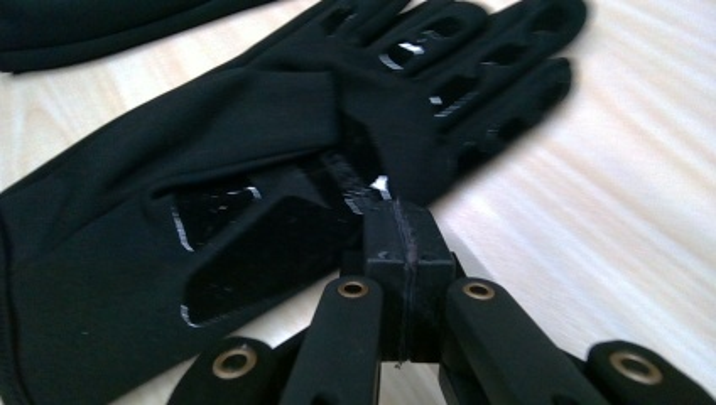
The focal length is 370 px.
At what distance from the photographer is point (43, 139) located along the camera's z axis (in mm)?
156

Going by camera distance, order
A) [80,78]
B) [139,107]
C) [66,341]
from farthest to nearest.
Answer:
[80,78], [139,107], [66,341]

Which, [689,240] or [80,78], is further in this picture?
[80,78]

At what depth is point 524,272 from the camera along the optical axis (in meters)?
0.11

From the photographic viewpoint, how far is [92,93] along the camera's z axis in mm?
164

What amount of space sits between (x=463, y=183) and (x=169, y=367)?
0.10 m

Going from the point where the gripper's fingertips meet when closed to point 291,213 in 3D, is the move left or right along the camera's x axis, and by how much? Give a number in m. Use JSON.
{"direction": "left", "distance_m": 0.027}

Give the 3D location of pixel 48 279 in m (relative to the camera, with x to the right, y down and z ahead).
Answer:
(-0.087, 0.022, 0.103)

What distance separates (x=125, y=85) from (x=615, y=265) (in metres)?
0.20

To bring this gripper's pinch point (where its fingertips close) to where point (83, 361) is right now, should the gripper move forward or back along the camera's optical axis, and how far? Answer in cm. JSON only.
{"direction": "back", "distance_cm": 2.0}

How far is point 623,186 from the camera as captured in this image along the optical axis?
0.12 metres

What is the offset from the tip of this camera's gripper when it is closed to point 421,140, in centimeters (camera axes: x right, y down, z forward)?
(1.2, -2.6, 0.6)

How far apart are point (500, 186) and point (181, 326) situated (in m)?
0.10

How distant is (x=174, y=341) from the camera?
0.09m

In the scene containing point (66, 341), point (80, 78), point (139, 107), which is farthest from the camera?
point (80, 78)

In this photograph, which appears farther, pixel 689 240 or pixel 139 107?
pixel 139 107

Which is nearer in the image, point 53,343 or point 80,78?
point 53,343

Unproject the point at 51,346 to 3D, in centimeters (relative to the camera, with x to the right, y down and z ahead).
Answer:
(-7.9, 3.8, 9.5)

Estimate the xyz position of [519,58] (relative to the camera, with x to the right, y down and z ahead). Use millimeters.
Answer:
(56, -50, 126)

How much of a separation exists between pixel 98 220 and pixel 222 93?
57 mm

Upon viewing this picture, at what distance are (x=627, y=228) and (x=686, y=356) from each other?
3.6 centimetres

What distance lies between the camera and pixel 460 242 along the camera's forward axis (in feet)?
0.38

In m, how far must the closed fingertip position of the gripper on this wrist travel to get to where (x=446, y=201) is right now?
0.02

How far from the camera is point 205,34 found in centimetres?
17.1

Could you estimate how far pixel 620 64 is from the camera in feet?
0.45

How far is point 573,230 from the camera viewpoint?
11.3 centimetres

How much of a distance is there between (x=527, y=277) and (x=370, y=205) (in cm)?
5.2
